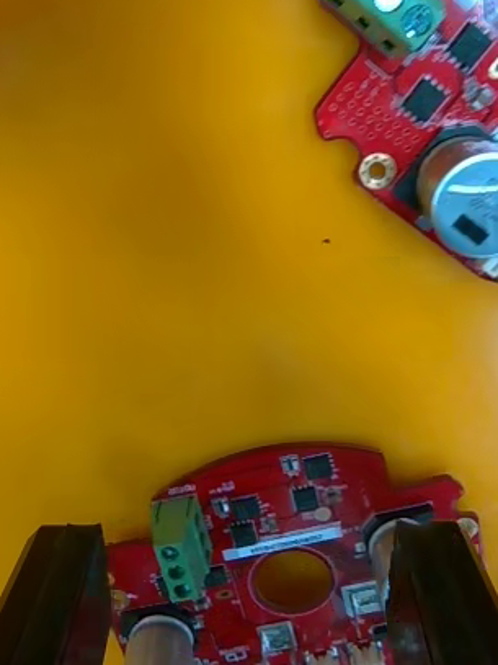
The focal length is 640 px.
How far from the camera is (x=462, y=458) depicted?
0.153 m

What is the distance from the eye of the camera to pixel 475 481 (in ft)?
0.515

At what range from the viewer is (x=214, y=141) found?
10.9cm

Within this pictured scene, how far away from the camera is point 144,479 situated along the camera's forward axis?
151 mm

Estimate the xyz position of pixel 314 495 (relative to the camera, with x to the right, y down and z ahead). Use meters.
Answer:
(0.015, 0.036, 0.152)

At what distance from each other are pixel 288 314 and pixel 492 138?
0.051 metres

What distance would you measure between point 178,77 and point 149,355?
0.056 metres

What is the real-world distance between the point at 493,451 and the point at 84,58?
12.2cm

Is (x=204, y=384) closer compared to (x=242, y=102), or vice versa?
(x=242, y=102)

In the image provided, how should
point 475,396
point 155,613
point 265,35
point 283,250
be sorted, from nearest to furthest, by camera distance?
point 265,35
point 283,250
point 475,396
point 155,613

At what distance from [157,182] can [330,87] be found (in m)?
0.035

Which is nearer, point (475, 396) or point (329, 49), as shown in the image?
point (329, 49)

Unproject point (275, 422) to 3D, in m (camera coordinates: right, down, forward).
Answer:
(0.006, 0.019, 0.144)

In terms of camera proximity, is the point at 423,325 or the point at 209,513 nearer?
the point at 423,325

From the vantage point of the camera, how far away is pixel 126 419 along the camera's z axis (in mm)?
141

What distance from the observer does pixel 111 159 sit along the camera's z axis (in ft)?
0.361

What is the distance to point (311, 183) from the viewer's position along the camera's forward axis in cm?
11.3

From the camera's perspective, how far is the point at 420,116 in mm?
100

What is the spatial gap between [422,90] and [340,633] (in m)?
0.132

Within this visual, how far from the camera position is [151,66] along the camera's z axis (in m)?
0.102

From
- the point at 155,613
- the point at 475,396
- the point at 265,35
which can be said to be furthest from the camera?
the point at 155,613

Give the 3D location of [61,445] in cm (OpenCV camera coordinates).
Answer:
(-4.1, 2.4, 14.5)
